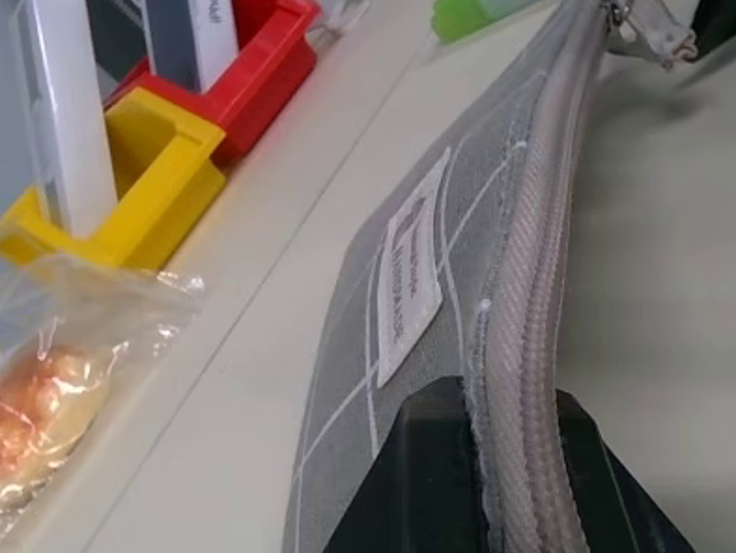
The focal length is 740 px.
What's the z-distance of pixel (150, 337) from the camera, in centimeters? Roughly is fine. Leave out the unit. 37
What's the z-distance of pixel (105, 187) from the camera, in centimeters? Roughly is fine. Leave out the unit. 50
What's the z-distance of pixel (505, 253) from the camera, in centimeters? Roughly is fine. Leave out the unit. 9
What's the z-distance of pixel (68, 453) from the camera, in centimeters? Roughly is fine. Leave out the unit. 35
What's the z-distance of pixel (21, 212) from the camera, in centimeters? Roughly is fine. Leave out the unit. 54
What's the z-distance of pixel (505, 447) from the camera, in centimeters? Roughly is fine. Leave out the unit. 7
